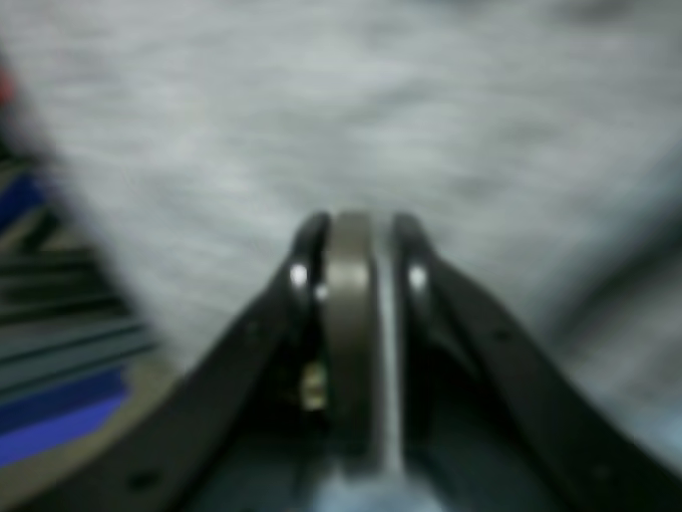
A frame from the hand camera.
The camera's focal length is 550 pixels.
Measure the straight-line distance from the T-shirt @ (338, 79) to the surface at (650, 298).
~10.1 cm.
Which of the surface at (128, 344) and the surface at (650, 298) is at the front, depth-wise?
The surface at (650, 298).
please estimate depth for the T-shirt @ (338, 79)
~15.4 cm.
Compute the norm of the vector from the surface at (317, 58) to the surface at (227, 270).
~6.5 cm.
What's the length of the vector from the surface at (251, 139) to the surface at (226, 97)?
~1.4 cm.
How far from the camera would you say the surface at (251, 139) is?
~16.1 cm.
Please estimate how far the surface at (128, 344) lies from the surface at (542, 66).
~29.8 cm.
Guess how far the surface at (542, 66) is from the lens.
~14.1 cm.
